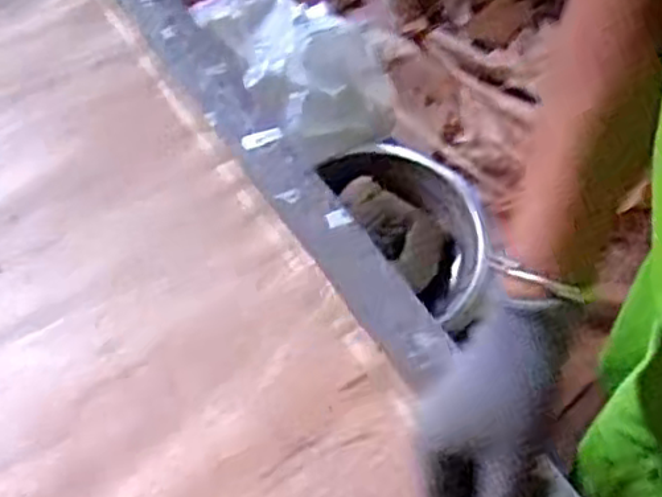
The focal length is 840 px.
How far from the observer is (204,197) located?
0.63 m

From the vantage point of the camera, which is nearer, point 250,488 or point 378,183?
point 250,488

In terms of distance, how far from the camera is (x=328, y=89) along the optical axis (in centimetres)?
72.2

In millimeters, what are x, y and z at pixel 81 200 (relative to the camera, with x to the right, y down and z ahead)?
(-186, -36, 626)

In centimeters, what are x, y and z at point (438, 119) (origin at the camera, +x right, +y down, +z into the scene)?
(20.0, -24.2, 156.5)

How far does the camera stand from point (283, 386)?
53.9 cm

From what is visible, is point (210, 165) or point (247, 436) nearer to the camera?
point (247, 436)

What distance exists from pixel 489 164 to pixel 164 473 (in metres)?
1.12

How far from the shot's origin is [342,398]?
0.53 m

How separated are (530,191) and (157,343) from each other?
105.7cm

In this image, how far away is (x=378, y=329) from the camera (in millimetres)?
565

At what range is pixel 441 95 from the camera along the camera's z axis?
5.189 feet

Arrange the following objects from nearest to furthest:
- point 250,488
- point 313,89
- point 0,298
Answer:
point 250,488
point 0,298
point 313,89

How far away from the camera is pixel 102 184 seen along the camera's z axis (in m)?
0.64

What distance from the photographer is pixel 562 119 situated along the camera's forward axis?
158.8cm

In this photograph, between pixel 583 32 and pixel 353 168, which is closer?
pixel 353 168

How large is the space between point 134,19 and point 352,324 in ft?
1.17

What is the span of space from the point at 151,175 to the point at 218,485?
243 mm

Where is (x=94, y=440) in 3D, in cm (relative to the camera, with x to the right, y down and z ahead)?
(-14.5, 11.7, 53.2)

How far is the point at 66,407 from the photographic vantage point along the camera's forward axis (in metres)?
0.55

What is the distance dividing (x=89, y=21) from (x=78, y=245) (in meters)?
0.23

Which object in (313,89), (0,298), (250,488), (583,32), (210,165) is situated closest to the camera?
(250,488)

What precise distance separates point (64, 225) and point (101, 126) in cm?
9.9
